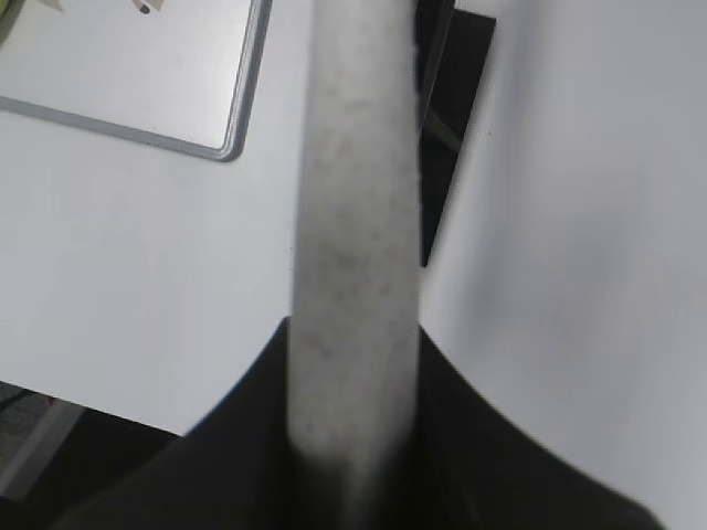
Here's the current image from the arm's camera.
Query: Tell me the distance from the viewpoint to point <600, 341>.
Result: 13.9 in
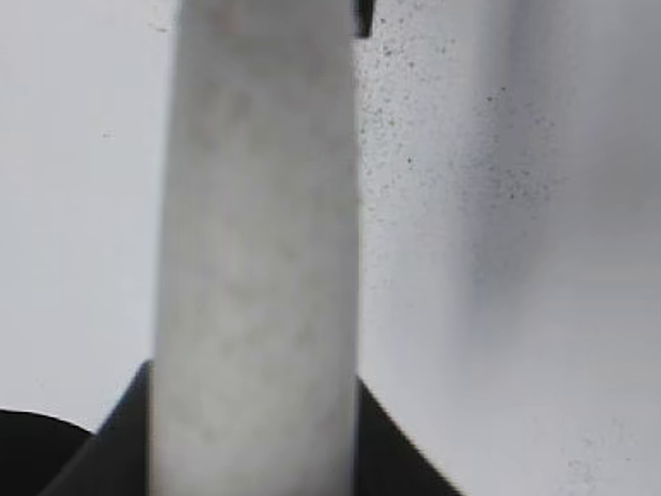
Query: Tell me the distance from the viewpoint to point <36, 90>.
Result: 9.1 in
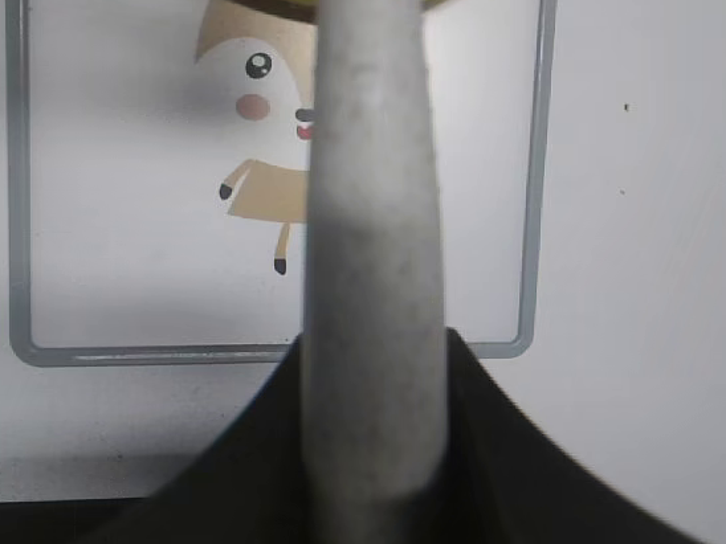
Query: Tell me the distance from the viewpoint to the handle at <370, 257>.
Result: 3.0 in
